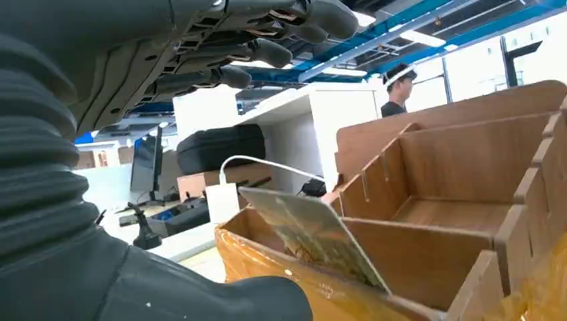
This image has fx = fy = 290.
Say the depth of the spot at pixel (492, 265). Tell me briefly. 8.3 cm.
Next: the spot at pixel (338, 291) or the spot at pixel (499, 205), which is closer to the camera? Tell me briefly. The nearer one is the spot at pixel (338, 291).
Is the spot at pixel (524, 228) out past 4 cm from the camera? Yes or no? Yes.
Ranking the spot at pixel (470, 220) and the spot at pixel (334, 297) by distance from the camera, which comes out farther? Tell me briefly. The spot at pixel (470, 220), it's more distant.
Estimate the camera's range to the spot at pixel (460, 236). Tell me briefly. Looks like 9.8 cm.
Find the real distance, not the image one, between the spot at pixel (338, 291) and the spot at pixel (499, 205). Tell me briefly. Just about 11.1 cm.
